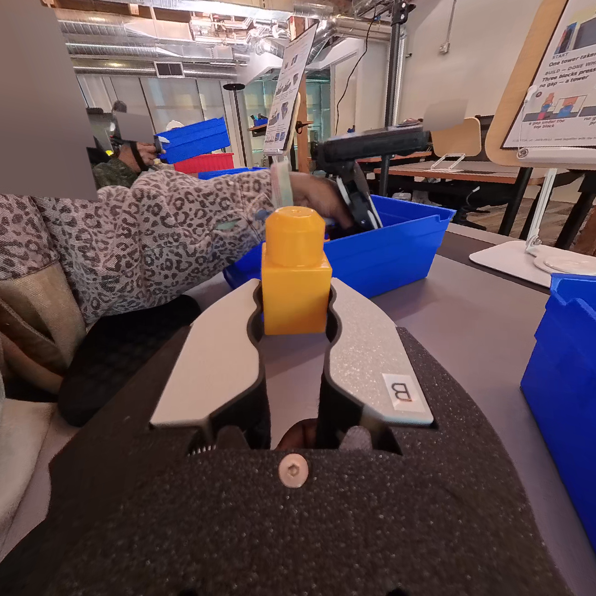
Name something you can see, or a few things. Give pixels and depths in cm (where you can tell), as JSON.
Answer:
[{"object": "plywood-backed chair", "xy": [457, 139]}, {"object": "grey table", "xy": [477, 318], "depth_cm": 30.1}]

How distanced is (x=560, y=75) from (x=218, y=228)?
48.9 centimetres

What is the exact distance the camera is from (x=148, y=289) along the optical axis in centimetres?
29.7

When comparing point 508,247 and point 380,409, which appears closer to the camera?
point 380,409

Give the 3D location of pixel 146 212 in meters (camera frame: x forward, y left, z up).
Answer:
(0.273, 0.165, 0.094)

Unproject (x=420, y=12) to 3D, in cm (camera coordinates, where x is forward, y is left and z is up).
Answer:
(423.5, -207.9, 483.9)

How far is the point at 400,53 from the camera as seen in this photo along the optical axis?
14.981ft

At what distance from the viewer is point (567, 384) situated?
0.156 metres

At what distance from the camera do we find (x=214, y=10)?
11.587 ft

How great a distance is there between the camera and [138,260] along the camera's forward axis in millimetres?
277

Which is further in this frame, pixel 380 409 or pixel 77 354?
pixel 77 354

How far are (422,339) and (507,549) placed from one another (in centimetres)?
25.4

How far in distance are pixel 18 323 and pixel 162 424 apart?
29.1 cm

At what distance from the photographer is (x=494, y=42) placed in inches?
138.99

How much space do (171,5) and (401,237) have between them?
5.220 m

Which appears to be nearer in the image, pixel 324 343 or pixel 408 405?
pixel 408 405

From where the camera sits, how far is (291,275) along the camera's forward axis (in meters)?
0.109

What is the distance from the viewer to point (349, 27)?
13.217 ft
